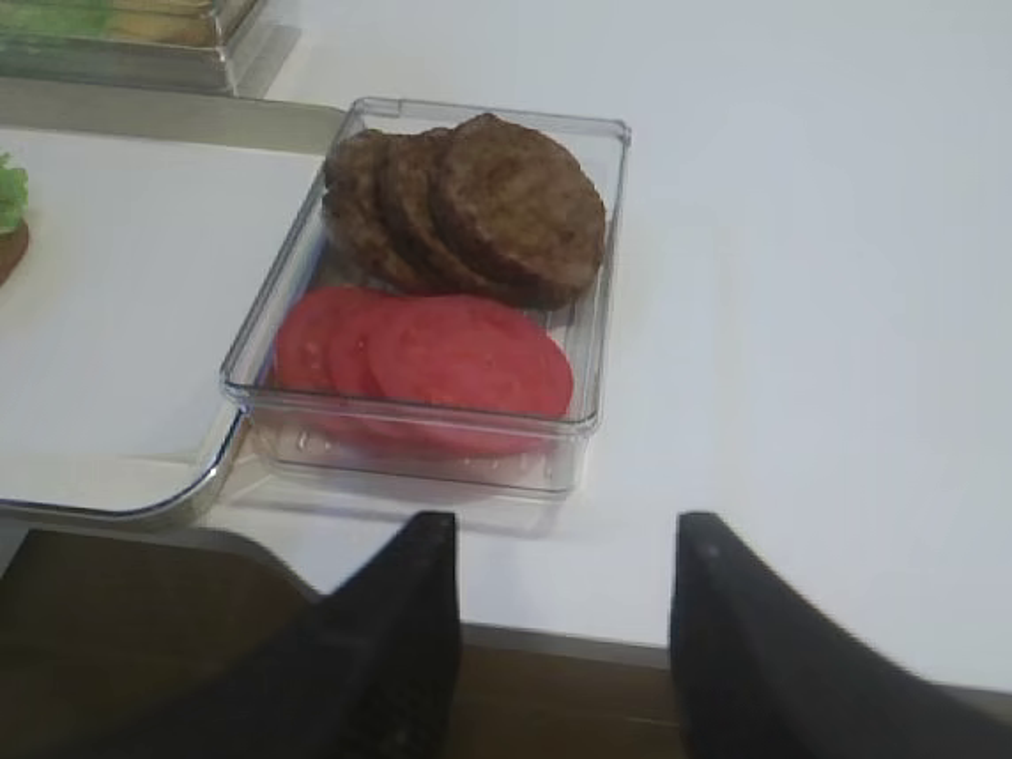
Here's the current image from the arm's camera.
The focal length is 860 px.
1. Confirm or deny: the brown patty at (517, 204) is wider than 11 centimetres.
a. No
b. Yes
a
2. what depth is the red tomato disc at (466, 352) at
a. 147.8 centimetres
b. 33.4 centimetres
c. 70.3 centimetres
b
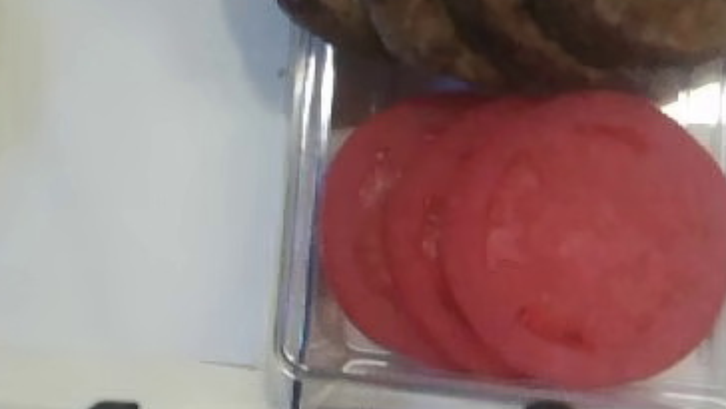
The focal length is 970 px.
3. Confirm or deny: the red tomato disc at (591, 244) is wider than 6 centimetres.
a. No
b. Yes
b
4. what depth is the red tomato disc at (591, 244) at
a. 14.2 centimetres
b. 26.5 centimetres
b
